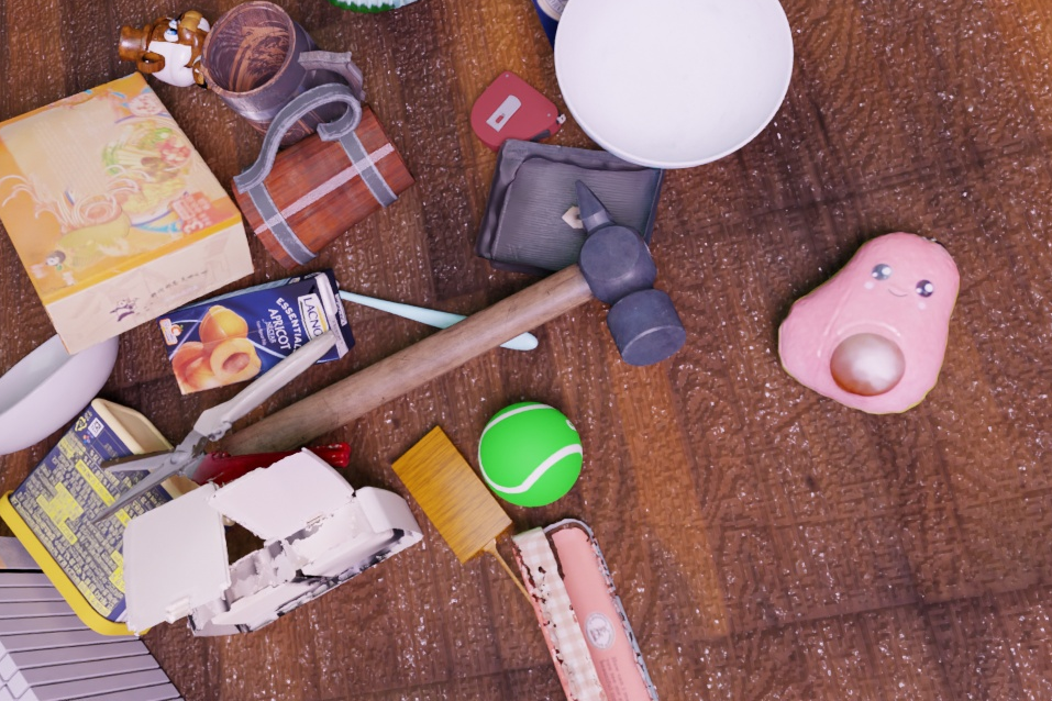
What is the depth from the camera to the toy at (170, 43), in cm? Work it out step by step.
Edges: (120, 31), (210, 31)
Real span across the view ≈ 7.1 cm
Apparent span = 210 − 120 = 90 px
Focal length ≈ 1010 px
Depth = focal length × real span ÷ apparent span = 1010 × 7.1 ÷ 90 = 79.7 cm
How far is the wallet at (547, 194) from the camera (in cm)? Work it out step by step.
Edges: (485, 207), (657, 206)
Real span across the view ≈ 11.7 cm
Apparent span = √((657 − 485)² + (207 − 206)²) = 172 px
Depth = focal length × real span ÷ apparent span = 1010 × 11.7 ÷ 172 = 68.7 cm
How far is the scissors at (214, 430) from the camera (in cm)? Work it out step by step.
Edges: (105, 471), (335, 331)
Real span across the view ≈ 17.6 cm
Apparent span = √((335 − 105)² + (471 − 331)²) = 269 px
Depth = focal length × real span ÷ apparent span = 1010 × 17.6 ÷ 269 = 66.1 cm
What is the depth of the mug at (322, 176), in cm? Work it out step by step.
Edges: (247, 220), (381, 125)
Real span across the view ≈ 11.6 cm
Apparent span = √((381 − 247)² + (220 − 125)²) = 164 px
Depth = focal length × real span ÷ apparent span = 1010 × 11.6 ÷ 164 = 71.4 cm
